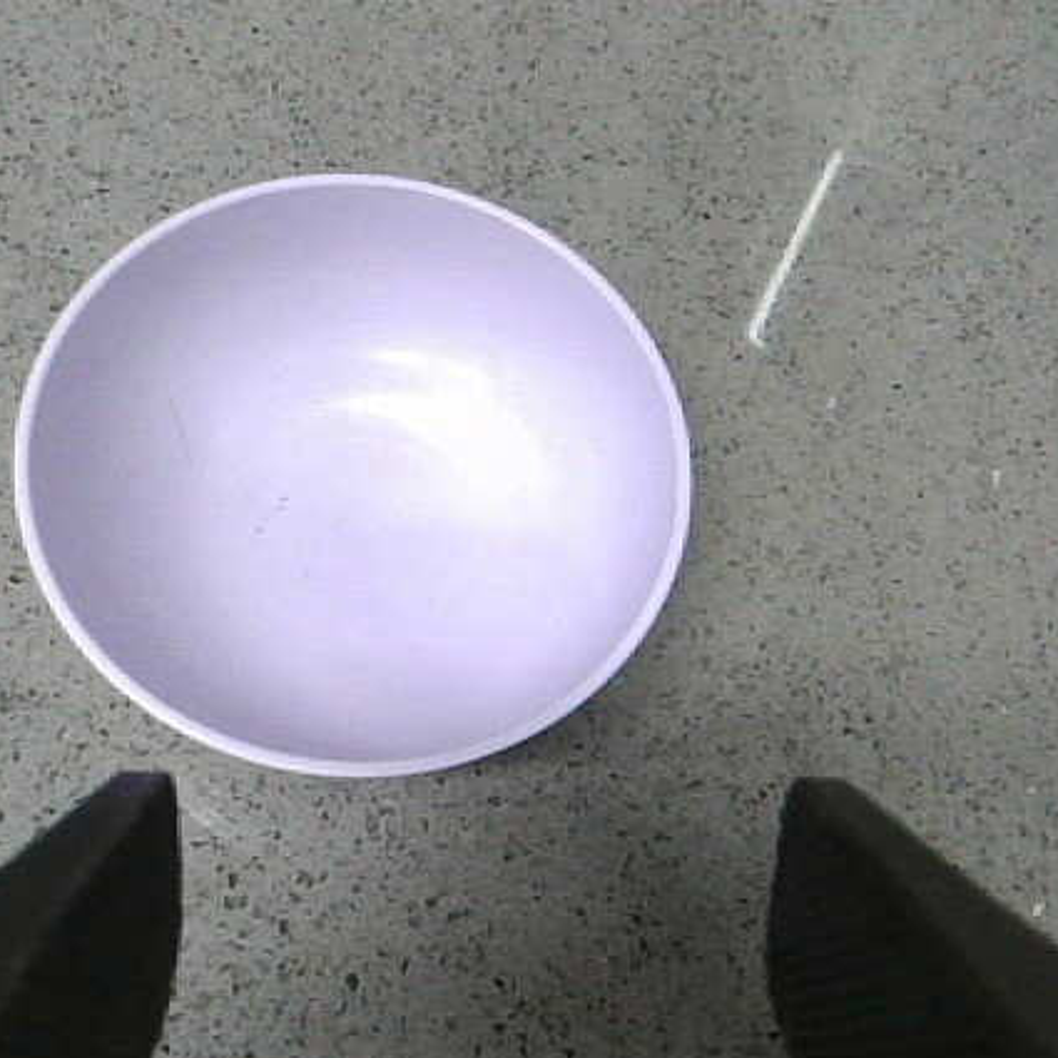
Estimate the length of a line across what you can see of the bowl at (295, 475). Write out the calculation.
Actual span ≈ 13.1 cm
Opposite edges: (16, 475), (688, 475)
Span in pixels = 688 - 16 = 672 px
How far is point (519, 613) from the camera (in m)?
0.279
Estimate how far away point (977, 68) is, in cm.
39.3
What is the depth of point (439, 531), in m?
0.293
